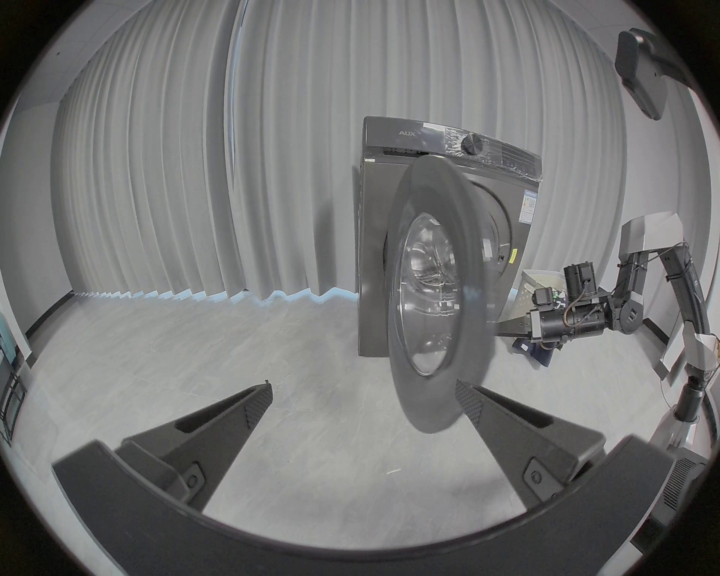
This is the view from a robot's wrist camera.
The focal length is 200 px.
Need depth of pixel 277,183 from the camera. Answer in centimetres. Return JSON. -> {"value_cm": 91.1}
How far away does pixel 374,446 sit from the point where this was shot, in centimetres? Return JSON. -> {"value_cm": 48.8}
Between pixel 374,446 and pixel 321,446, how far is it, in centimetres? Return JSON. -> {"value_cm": 15.9}
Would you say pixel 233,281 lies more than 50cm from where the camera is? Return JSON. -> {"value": true}
